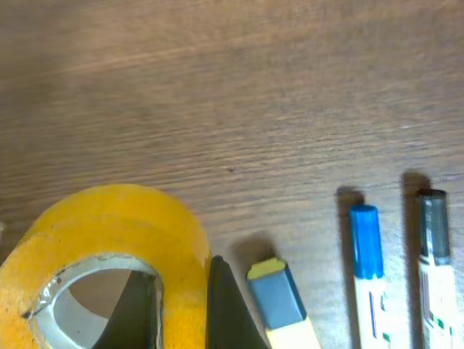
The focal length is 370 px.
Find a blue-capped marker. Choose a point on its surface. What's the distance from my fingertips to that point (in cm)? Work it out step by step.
Where the fingertips would meet: pixel (182, 280), depth ≈ 9.5 cm
Blue-capped marker: pixel (370, 284), depth ≈ 19.7 cm
Forward = object depth - fingertip depth = 19.7 - 9.5 = 10.2 cm
Right of the fingertips ≈ 10.1 cm
Down from the fingertips ≈ 4.0 cm
Distance = √(forward² + right² + down²) = √(10.2² + 10.1² + 4.0²) = 14.9 cm
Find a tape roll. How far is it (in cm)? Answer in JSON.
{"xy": [124, 223], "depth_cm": 8.0}
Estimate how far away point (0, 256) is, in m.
0.232
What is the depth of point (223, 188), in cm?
21.2
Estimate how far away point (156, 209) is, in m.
0.087
